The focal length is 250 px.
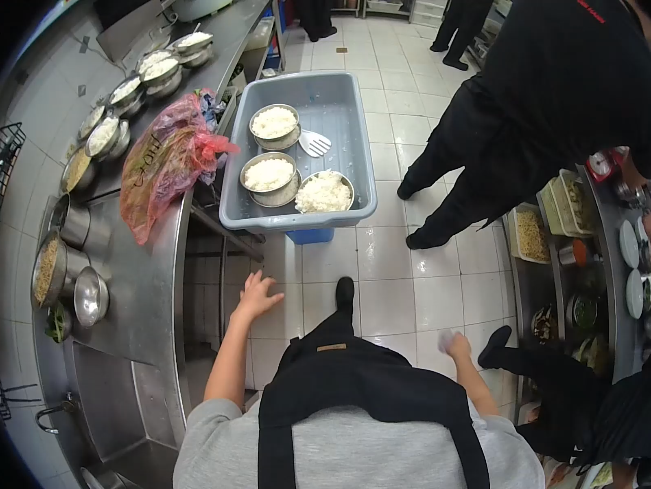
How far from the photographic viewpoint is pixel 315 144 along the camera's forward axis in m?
0.865

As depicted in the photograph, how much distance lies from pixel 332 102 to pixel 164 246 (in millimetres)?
786

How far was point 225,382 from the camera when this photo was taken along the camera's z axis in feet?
1.143

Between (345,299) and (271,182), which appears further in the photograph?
(345,299)

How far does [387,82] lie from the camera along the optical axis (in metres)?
1.700

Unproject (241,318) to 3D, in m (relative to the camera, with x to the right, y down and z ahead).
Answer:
(-0.161, 0.136, 0.439)

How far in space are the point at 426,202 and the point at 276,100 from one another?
3.229 ft

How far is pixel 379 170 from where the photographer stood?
1479 millimetres

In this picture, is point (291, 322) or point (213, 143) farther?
point (291, 322)

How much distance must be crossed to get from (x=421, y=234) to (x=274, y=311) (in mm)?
839

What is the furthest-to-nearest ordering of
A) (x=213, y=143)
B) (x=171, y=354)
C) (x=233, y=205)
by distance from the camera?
1. (x=233, y=205)
2. (x=213, y=143)
3. (x=171, y=354)

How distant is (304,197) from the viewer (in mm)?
706

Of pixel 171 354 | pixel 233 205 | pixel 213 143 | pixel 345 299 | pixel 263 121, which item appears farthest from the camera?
pixel 345 299

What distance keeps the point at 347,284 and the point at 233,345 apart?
0.903 metres

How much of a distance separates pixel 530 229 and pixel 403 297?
83.8 cm

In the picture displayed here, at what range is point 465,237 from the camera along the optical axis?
1313mm

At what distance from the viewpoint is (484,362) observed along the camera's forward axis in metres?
1.088

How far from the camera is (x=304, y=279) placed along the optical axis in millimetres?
1290

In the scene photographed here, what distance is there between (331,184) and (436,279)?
0.876 meters

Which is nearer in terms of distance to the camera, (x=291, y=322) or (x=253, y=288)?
(x=253, y=288)

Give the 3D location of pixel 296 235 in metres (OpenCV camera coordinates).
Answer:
(-0.139, -0.045, 1.199)

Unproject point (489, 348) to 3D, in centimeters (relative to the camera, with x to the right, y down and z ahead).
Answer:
(92.4, 59.5, 111.3)

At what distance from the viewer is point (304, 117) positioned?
2.980 feet
